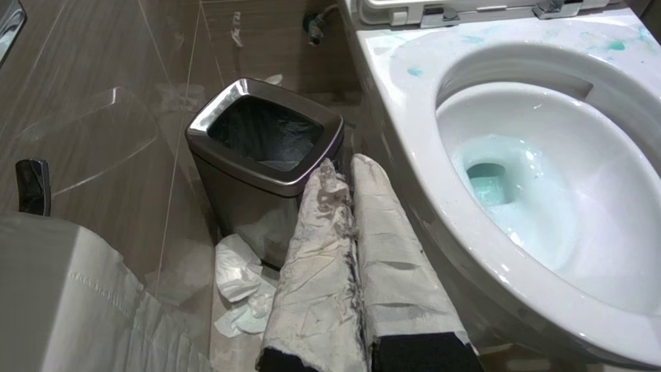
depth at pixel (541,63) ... 62 cm
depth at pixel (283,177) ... 61 cm
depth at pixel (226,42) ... 104 cm
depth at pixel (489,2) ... 61 cm
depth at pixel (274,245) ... 76 cm
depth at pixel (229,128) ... 73 cm
